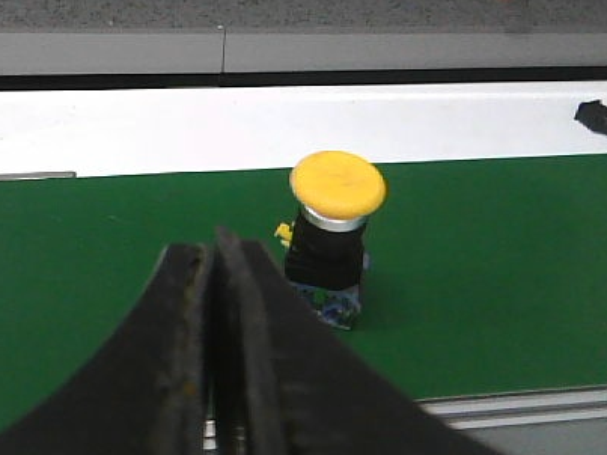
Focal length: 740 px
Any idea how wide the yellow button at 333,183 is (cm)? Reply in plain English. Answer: The estimated width of the yellow button at 333,183 is 3.7 centimeters.
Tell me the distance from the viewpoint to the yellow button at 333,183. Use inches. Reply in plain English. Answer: The yellow button at 333,183 has a depth from the camera of 11.8 inches.
